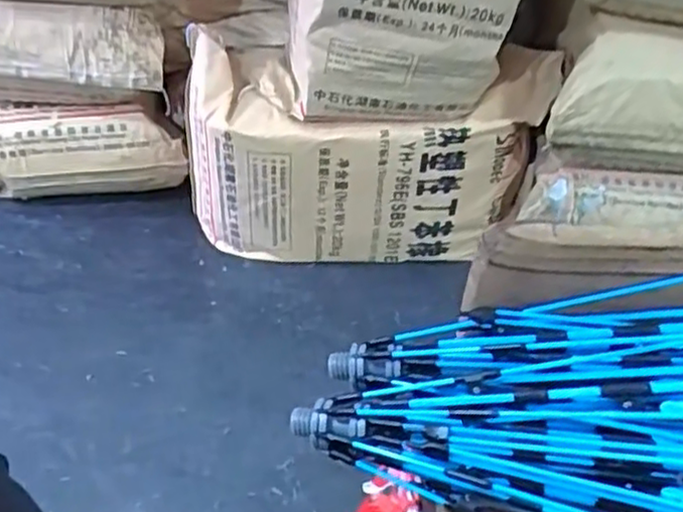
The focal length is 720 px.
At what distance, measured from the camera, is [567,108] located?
1326mm

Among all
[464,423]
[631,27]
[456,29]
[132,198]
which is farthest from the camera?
[132,198]

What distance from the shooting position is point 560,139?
1388mm

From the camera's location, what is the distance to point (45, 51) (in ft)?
5.104

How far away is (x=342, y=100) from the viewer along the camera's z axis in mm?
1328

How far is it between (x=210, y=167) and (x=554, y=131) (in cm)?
69.5

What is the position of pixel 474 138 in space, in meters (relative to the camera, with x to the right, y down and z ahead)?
(0.263, -0.231, 1.422)

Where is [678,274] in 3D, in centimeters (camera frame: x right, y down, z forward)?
(15.9, 0.9, 34.1)

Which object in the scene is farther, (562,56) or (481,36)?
(562,56)

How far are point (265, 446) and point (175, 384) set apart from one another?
0.709ft

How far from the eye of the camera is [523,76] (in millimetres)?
1518

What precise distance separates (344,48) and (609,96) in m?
0.494

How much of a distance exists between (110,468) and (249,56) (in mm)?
895

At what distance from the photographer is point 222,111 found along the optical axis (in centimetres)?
142.0

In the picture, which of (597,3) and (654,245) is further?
(597,3)

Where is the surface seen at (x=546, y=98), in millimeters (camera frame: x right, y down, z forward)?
(427, -329, 1507)

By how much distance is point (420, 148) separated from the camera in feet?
4.685

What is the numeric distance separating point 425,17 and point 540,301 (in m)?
0.975

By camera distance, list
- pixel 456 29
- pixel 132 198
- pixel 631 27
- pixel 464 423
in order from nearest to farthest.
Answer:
pixel 464 423
pixel 456 29
pixel 631 27
pixel 132 198

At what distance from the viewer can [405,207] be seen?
1513 millimetres

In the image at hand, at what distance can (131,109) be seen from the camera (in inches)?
64.91

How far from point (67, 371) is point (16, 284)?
1.033ft
